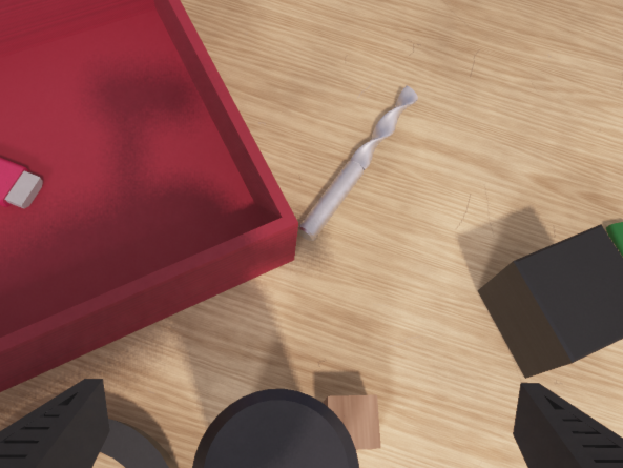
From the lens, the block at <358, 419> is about 28.0 cm away.
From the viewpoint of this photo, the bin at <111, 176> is 34.8 cm away.
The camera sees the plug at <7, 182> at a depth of 33.0 cm.
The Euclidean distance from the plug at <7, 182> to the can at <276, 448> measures 25.2 cm.
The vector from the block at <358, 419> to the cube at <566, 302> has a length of 12.1 cm.
